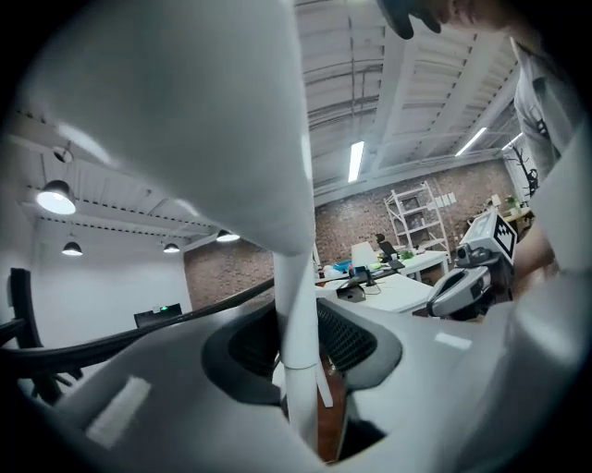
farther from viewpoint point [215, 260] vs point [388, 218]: point [215, 260]
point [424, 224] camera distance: 2.67 metres
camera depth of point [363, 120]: 1.86 metres
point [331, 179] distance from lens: 3.81 metres
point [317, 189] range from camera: 3.43 metres
